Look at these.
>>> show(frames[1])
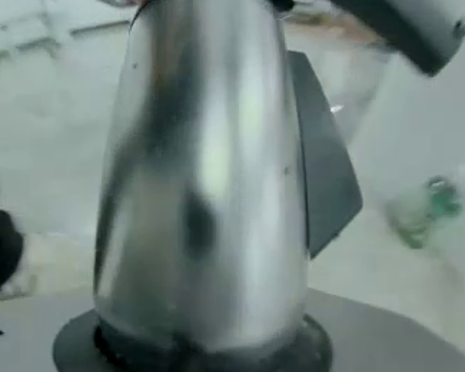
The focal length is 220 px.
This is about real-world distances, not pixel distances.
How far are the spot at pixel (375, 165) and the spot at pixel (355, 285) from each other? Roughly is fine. I'd say 13 in.
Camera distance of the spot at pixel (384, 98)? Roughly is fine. Close to 18 in.
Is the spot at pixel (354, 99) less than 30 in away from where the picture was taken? No
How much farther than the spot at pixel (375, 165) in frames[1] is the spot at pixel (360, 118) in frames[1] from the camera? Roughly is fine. Something like 12 in.
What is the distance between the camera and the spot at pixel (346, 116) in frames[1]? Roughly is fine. The spot at pixel (346, 116) in frames[1] sits about 33 in away.
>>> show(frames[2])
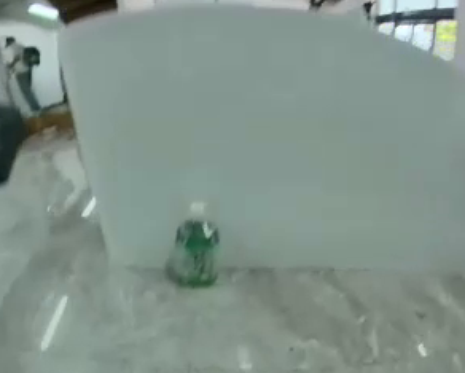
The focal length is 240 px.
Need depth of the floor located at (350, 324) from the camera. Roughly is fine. Somewhere near 21 in.
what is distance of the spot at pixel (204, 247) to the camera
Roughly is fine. It's 20 in away.
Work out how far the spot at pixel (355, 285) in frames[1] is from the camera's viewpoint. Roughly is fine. 15 in or so.
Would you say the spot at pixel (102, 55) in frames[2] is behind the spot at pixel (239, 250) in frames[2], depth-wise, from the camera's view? No
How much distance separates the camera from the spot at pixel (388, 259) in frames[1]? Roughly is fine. 17 in, roughly.
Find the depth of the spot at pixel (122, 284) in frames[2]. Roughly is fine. The spot at pixel (122, 284) in frames[2] sits about 21 in away.
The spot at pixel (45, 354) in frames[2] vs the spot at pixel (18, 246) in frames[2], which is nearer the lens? I'd say the spot at pixel (45, 354) in frames[2].
